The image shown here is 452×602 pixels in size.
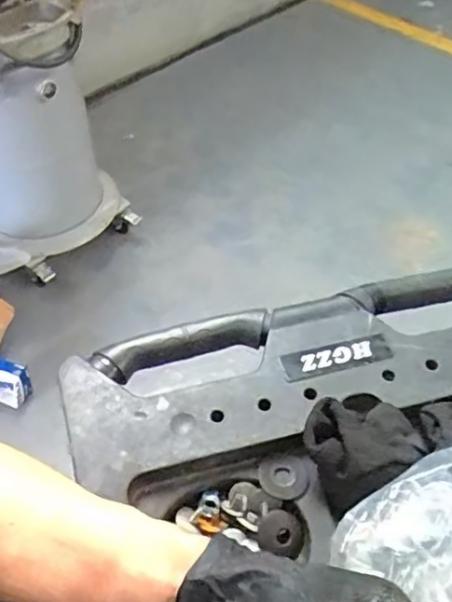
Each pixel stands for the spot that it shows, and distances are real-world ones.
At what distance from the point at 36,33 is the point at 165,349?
3.840 feet

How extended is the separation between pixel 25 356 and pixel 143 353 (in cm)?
132.1

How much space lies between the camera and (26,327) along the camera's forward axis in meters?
1.772

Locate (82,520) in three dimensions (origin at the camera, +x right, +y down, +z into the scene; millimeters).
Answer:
(-82, 126, 336)

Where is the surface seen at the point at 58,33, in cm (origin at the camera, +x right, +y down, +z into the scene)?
(-38.7, -61.6, 140.2)

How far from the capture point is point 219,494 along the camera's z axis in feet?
1.551

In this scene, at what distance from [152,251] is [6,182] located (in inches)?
22.78

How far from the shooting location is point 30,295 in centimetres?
181.6

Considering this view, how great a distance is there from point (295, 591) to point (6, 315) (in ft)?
4.841

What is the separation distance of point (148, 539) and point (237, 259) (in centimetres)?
175.8

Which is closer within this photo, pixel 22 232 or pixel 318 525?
pixel 318 525

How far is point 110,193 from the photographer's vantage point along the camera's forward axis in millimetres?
1910

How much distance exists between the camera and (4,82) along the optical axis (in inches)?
53.94

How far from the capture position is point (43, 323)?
1789 millimetres

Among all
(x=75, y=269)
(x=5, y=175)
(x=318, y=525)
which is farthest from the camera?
(x=75, y=269)

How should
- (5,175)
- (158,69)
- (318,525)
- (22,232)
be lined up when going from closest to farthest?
(318,525) → (5,175) → (22,232) → (158,69)

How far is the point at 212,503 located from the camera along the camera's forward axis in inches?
18.33

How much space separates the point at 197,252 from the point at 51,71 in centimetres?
74.7

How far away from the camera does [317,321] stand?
1.816ft

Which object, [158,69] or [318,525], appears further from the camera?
[158,69]

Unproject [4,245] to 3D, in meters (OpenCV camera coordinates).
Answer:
(-0.658, -0.164, 1.767)

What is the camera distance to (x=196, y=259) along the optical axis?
2.019m

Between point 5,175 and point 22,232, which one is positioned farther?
point 22,232
